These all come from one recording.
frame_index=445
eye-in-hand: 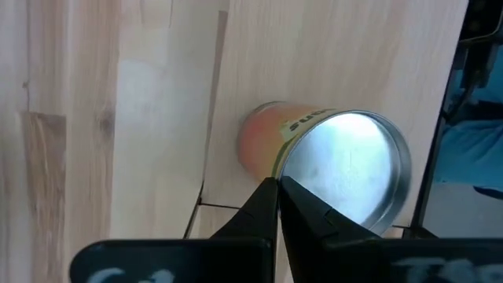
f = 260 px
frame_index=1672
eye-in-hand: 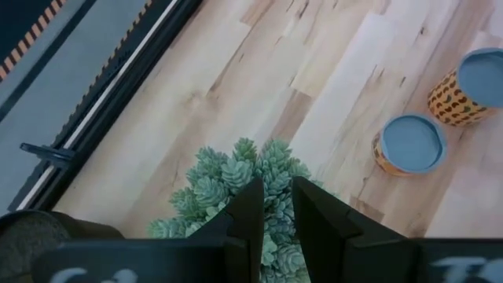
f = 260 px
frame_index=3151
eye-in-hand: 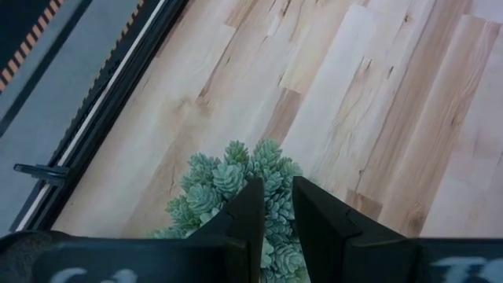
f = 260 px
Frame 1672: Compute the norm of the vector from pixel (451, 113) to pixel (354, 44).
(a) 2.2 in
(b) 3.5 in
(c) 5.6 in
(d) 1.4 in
c
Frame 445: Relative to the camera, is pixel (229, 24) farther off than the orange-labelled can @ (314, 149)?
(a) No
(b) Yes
b
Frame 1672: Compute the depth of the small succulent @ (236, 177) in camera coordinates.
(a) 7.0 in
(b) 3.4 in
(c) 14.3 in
a
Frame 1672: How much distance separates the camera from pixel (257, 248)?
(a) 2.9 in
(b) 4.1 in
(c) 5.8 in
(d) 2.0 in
a
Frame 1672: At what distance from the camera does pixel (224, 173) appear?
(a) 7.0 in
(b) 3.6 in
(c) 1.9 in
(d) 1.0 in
a
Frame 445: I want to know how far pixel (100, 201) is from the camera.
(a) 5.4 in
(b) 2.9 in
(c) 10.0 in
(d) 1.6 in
c
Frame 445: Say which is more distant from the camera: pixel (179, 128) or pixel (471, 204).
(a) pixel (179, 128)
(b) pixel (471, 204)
b
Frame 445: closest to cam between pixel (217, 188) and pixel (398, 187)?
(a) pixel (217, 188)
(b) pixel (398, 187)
b
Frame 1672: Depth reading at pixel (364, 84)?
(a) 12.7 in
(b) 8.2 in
a
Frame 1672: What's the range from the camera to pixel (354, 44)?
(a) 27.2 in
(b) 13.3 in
b
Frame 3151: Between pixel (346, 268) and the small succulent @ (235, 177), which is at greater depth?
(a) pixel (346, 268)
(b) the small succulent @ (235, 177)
b
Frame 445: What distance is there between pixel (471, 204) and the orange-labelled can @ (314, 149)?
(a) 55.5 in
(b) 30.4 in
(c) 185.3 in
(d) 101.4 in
a
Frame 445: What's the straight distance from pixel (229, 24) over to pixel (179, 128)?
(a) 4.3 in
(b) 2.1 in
a
